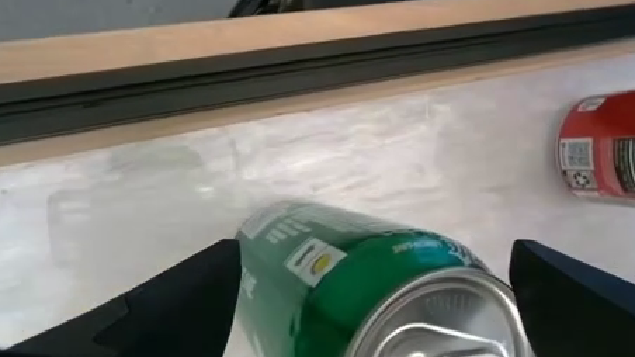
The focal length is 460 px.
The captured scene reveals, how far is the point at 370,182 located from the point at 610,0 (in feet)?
0.594

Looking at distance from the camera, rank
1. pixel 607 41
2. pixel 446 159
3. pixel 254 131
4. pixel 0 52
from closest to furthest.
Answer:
1. pixel 0 52
2. pixel 254 131
3. pixel 446 159
4. pixel 607 41

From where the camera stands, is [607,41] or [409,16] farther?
[607,41]

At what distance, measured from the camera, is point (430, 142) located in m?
0.238

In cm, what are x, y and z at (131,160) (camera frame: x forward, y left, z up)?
(18.9, 7.7, 0.7)

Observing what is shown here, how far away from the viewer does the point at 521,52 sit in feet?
0.793

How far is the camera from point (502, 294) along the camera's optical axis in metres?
0.111

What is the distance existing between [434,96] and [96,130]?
0.162 meters

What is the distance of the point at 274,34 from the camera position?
197 mm

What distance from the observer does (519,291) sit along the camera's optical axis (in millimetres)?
99

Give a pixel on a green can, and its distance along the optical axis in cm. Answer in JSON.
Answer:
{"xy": [385, 312], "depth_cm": 10.0}

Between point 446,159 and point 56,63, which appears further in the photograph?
point 446,159

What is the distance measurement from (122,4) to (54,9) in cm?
12.6

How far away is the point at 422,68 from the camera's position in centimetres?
22.5

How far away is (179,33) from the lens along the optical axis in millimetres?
185

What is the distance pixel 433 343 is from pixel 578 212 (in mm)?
220

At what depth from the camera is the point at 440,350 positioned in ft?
0.345

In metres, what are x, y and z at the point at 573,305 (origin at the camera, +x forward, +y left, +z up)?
(0.079, -0.045, -0.022)
